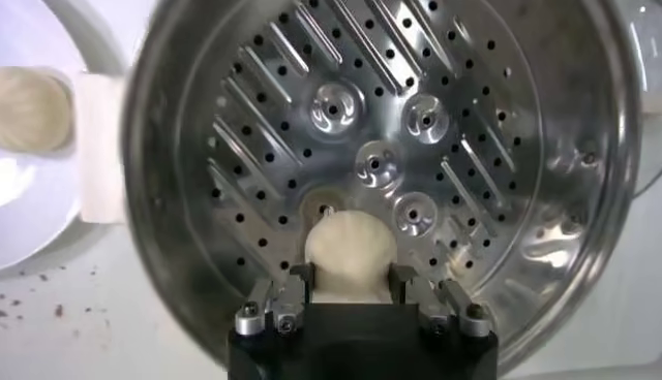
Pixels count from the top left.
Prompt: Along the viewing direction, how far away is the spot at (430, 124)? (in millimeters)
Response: approximately 252 mm

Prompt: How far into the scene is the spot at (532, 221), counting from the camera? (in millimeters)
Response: approximately 269 mm

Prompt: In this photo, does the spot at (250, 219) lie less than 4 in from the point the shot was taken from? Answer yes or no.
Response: no

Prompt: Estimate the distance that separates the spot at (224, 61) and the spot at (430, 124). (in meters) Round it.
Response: approximately 0.15 m

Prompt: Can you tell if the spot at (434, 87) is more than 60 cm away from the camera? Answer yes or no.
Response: no

